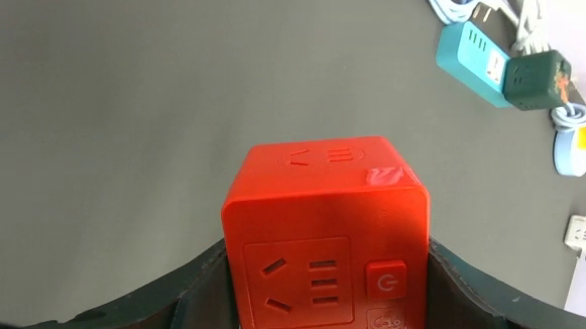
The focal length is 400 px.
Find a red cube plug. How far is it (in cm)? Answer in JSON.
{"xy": [326, 218], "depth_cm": 10.8}
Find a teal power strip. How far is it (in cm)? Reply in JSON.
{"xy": [469, 57], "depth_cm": 45.1}
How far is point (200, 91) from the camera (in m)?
0.298
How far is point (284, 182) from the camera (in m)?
0.115
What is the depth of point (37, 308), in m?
0.252
